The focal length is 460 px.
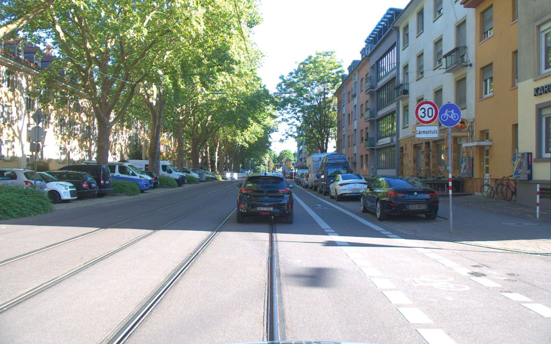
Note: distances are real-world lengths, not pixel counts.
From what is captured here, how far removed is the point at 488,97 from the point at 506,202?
6267 mm

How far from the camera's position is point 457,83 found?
1080 inches

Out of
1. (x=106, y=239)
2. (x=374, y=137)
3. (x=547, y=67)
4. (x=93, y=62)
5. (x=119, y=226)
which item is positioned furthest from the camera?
(x=374, y=137)

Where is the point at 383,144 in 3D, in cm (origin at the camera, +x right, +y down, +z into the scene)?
(981, -219, 4391)

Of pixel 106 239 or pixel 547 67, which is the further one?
pixel 547 67

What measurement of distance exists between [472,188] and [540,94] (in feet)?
27.9

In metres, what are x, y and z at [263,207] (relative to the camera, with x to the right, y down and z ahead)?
(-0.47, 1.02, 12.96)

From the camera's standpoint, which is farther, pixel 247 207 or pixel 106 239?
pixel 247 207

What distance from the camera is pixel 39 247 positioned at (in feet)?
30.6

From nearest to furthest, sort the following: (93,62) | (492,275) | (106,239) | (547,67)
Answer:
(492,275)
(106,239)
(547,67)
(93,62)

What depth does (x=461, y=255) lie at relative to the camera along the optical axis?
8768 millimetres

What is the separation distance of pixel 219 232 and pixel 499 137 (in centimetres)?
1608

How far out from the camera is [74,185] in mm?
22447

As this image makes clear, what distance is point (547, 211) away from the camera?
15.4m

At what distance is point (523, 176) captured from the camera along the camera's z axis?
59.3ft

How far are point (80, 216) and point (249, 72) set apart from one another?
4146cm

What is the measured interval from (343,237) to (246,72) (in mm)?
45374

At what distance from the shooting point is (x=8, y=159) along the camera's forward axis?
39803 mm

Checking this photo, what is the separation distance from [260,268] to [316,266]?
0.97 meters

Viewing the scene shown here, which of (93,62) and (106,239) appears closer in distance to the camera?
(106,239)

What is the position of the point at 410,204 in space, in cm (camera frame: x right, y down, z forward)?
(396, 103, 1401)

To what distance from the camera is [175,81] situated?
115 ft

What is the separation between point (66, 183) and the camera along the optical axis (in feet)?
71.6
